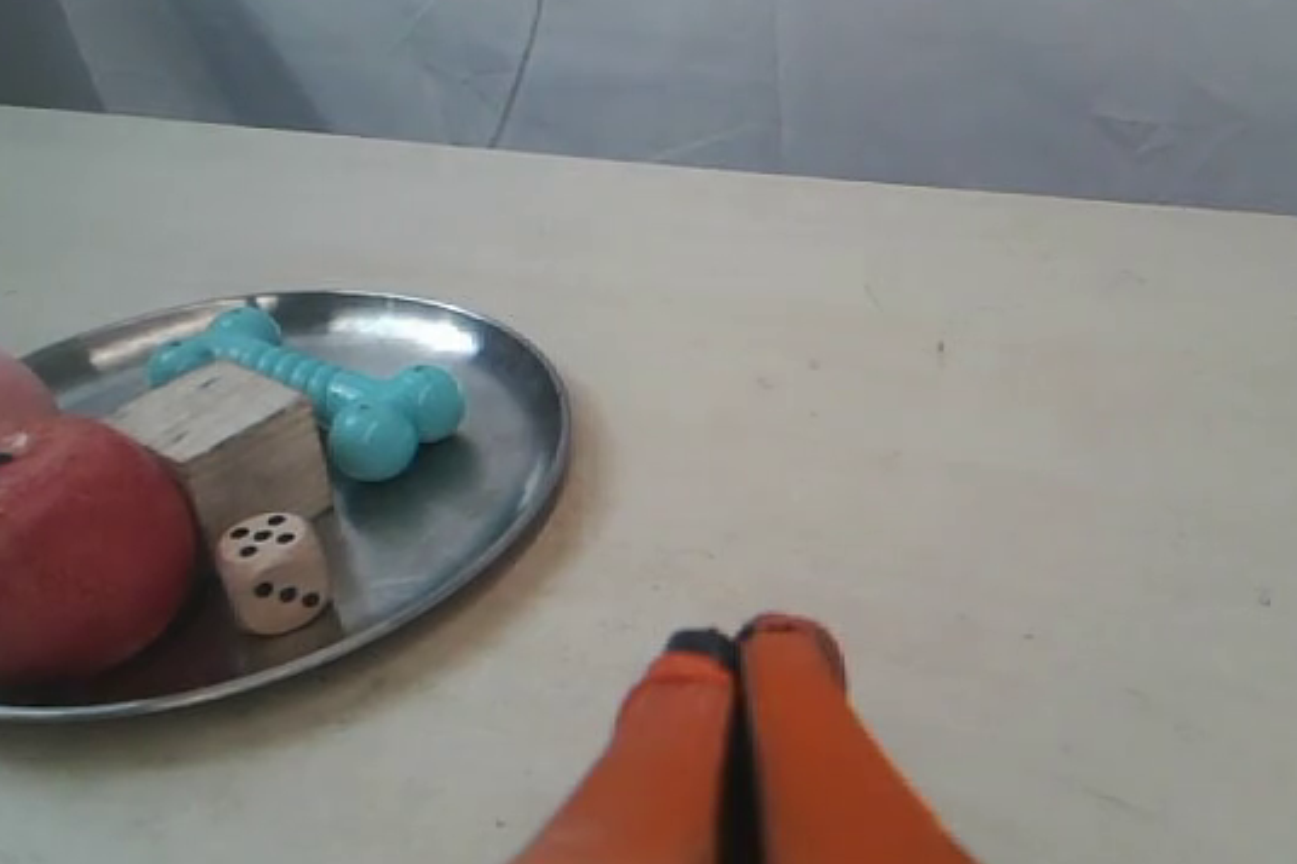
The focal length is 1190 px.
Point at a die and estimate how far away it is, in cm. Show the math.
Location: (272, 562)
Edges: (254, 516), (292, 628)
Apparent span = √((292 - 254)² + (628 - 516)²) = 118 px
True span ≈ 3.9 cm
Depth = focal length · true span / apparent span = 1190 · 3.9 / 118 = 39.3 cm
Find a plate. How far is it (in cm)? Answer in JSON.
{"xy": [412, 538], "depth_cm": 42.7}
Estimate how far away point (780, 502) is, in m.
0.44
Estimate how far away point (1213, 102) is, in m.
0.70
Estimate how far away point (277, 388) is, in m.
0.42
